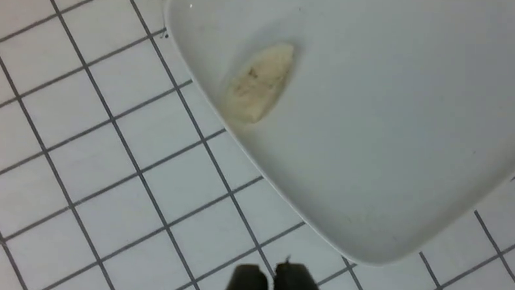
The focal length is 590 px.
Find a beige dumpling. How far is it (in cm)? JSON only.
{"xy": [258, 83], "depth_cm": 37.5}
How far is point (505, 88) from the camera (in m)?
0.41
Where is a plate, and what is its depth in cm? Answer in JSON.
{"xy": [446, 70], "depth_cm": 41.0}
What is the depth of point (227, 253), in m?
0.39
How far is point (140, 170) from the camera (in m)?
0.39
